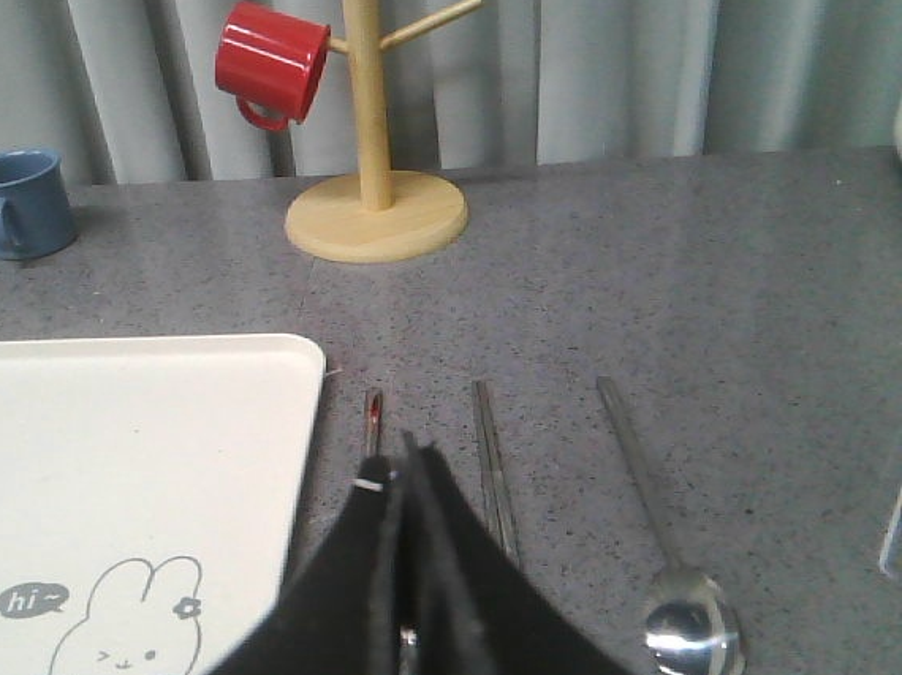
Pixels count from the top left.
**Question:** How far should the end effector advance along its axis to be level with the oval-bowled metal spoon seen at (x=692, y=631)?
(a) 5.7 in
(b) 11.1 in
**Answer:** a

**Question:** Suppose you drive the end effector forward by 6 in. Would you still come up short of the tray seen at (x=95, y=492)?
(a) Yes
(b) No
**Answer:** a

**Question:** Figure out whether the oval-bowled metal spoon seen at (x=692, y=631) lies left or right of the hand.
(a) left
(b) right
**Answer:** b

**Question:** How big is the sideways gap from the hand to the tray, and which way?
(a) 6.1 in right
(b) 6.1 in left
**Answer:** b

**Question:** How far do you have to raise or lower the gripper, in its own frame, to point straight at the oval-bowled metal spoon seen at (x=692, y=631)?
(a) 6.2 in up
(b) 6.2 in down
**Answer:** b

